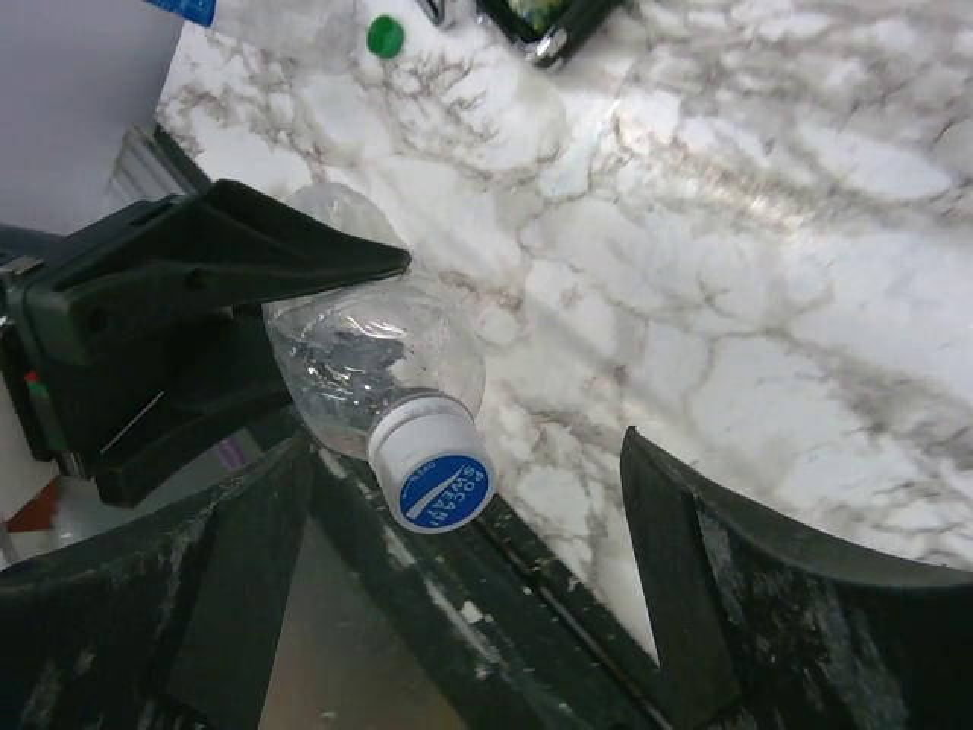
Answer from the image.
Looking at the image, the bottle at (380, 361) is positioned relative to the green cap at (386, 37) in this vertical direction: down.
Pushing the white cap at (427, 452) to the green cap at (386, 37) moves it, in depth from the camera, farther
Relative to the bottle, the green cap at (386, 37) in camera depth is farther.
